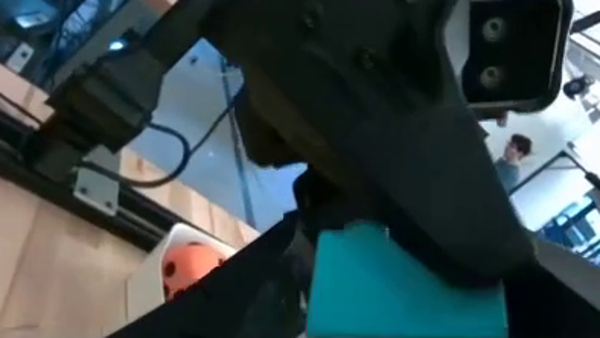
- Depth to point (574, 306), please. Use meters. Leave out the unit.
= 0.071
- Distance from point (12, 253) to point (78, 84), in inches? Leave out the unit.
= 6.4
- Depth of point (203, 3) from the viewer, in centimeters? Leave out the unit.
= 48.6
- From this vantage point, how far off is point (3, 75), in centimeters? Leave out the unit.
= 63.1
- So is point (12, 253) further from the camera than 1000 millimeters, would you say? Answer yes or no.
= No
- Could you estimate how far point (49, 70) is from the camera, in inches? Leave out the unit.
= 75.4
